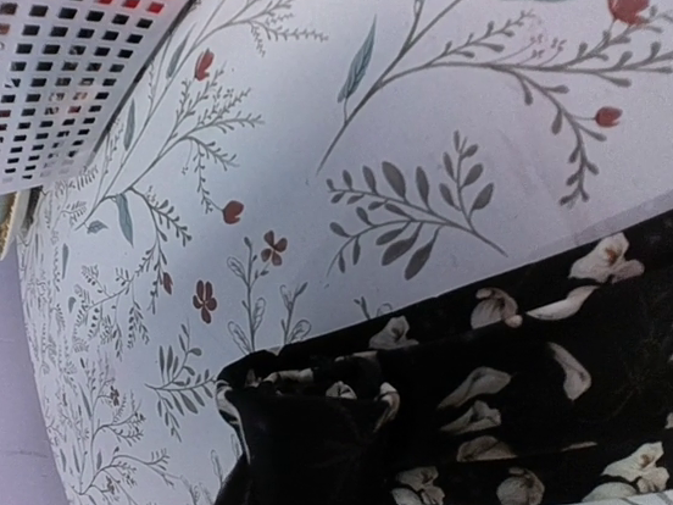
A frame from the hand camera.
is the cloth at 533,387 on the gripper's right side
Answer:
Yep.
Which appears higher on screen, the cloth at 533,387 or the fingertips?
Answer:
The cloth at 533,387.
